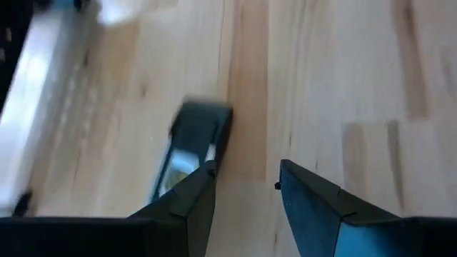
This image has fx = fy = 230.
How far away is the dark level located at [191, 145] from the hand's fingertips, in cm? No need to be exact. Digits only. 6
